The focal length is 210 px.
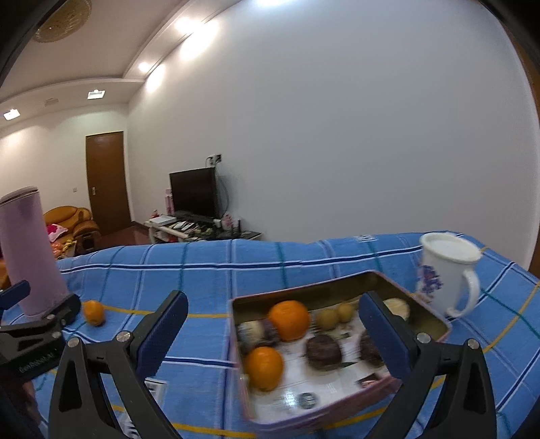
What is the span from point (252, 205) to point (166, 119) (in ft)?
5.959

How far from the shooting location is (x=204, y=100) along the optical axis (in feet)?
5.487

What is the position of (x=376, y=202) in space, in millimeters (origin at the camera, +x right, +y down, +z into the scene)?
(597, -172, 1078)

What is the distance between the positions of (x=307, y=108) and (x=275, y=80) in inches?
14.46

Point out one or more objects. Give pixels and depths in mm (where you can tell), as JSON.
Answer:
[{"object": "pink tin", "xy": [341, 405]}, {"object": "white mug", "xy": [447, 274], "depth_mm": 182}]

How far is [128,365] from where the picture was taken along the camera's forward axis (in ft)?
0.147

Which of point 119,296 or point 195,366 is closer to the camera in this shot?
point 195,366

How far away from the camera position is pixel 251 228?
1.707 meters

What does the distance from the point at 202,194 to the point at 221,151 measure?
0.415 metres

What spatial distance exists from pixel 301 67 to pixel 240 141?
759mm

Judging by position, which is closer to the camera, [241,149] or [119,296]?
[119,296]

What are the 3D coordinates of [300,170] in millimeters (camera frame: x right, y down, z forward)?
(188, -412, 1315)

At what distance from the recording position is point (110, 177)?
10.432 ft

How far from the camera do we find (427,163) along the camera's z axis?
0.831 meters

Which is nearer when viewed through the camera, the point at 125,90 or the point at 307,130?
the point at 307,130

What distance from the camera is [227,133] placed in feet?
5.252

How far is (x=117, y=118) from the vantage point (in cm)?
294.1

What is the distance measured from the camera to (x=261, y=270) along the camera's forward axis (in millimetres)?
303
